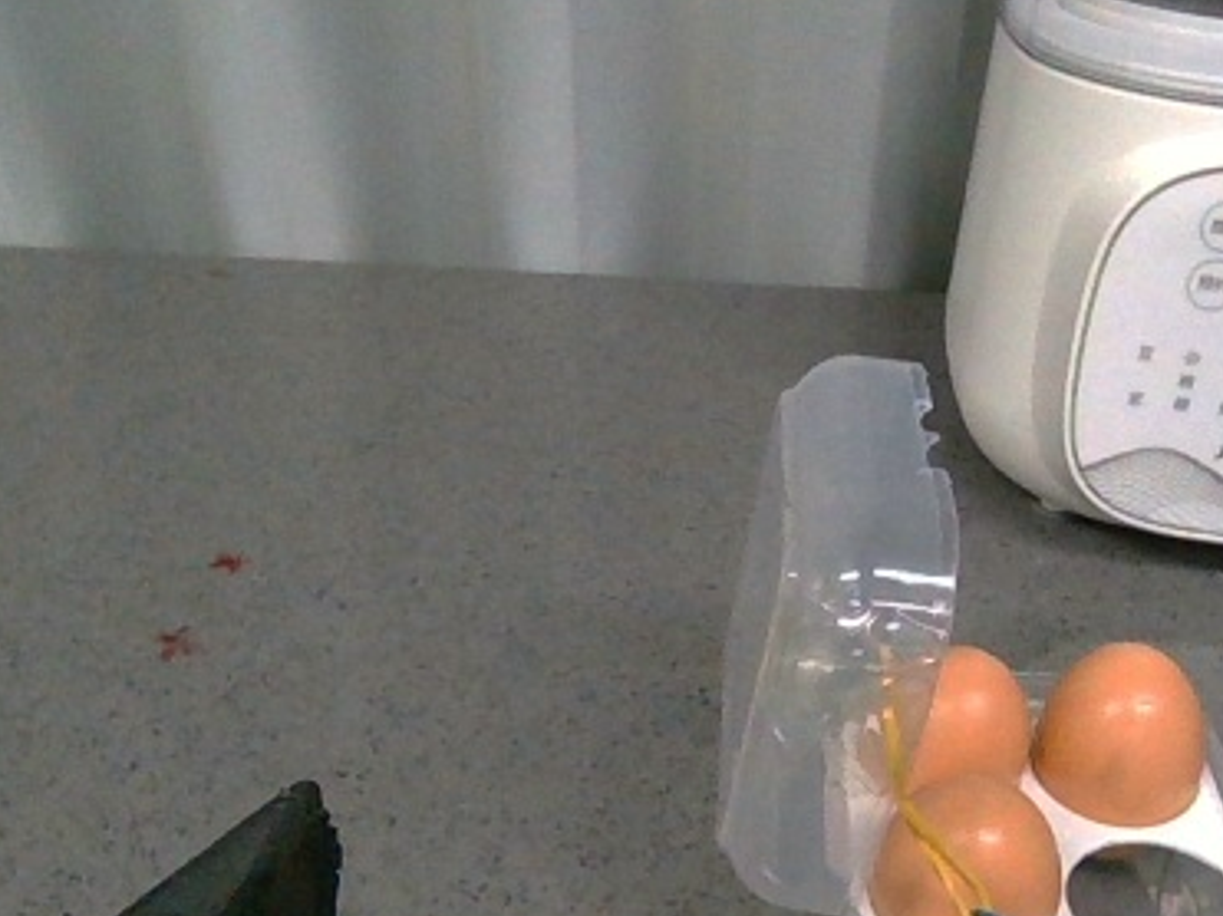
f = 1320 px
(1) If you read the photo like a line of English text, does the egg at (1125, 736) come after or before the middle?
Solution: after
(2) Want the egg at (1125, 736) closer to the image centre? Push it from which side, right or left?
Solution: right
